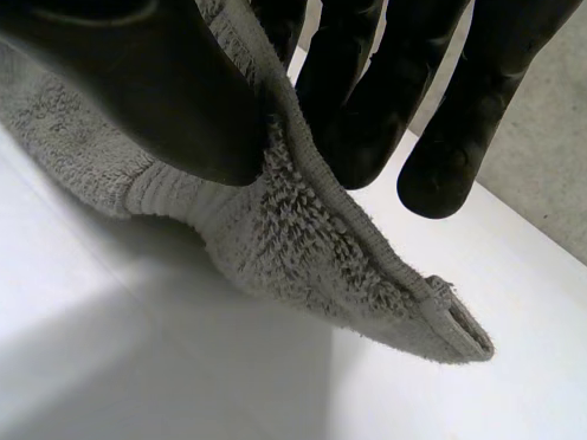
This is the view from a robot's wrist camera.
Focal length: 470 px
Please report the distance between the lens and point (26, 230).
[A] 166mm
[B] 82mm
A
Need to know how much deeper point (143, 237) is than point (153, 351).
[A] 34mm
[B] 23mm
A
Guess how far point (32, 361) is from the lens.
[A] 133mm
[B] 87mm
A
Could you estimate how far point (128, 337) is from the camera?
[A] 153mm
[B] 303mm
A
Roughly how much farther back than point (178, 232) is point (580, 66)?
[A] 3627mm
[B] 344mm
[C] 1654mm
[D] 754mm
B
